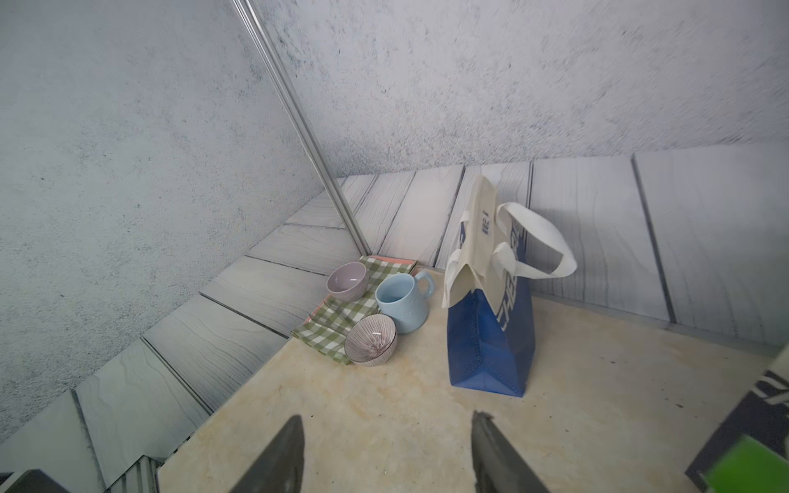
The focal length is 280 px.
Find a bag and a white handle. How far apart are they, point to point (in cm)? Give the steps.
Bag: pixel (489, 325), depth: about 38.0 cm
White handle: pixel (524, 216), depth: about 36.8 cm
Difference in the image plane: about 14.5 cm
Depth difference = 38.0 - 36.8 = 1.2 cm
Straight-line distance = sqrt(difference in the image plane^2 + depth difference^2) = sqrt(14.5^2 + 1.2^2) = 14.5 cm
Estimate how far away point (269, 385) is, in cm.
62.0
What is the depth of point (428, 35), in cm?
41.4
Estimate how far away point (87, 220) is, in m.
0.49
